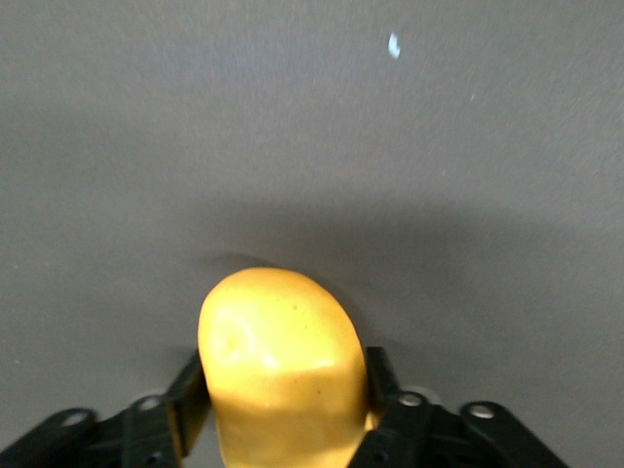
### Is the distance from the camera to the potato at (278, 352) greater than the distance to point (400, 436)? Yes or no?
yes

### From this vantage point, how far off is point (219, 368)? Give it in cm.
about 12.5 centimetres

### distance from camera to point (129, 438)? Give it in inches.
about 3.6 inches

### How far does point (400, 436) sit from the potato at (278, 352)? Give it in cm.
about 4.5 centimetres

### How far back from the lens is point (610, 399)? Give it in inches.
about 6.5 inches

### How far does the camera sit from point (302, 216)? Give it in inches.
about 5.8 inches

